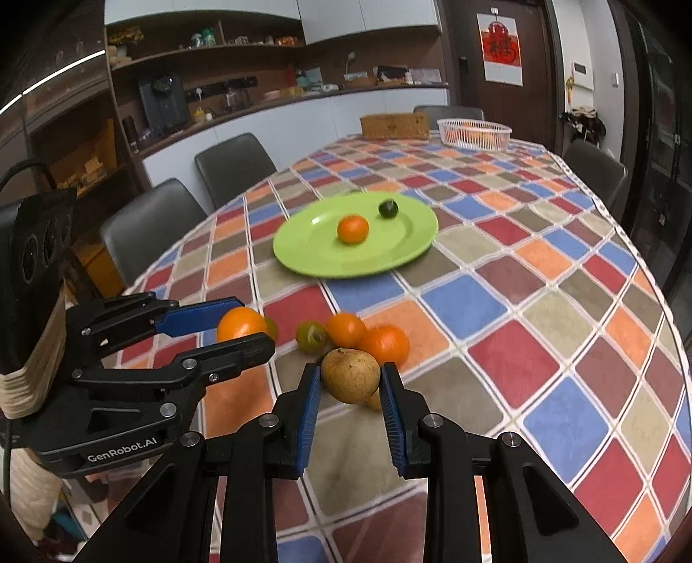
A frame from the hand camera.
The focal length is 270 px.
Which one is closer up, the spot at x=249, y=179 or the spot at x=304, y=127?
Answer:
the spot at x=249, y=179
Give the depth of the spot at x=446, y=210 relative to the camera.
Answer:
38.2cm
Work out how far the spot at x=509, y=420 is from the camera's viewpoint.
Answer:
15.3cm
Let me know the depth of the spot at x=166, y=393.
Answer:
8.3cm
